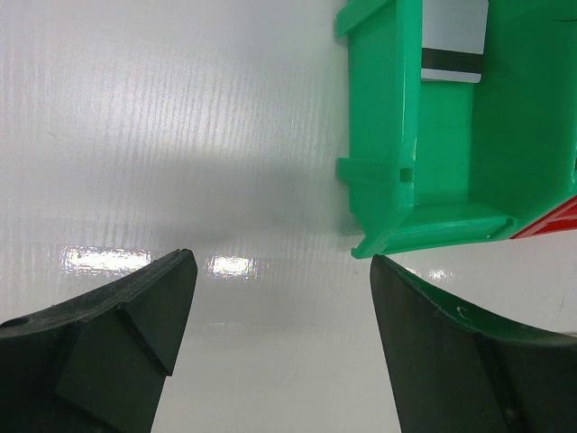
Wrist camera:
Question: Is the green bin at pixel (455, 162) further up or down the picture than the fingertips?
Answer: up

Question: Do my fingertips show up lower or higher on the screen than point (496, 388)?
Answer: higher

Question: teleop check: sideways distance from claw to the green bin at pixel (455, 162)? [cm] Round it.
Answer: right 12

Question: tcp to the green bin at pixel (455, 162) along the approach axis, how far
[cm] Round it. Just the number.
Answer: 12

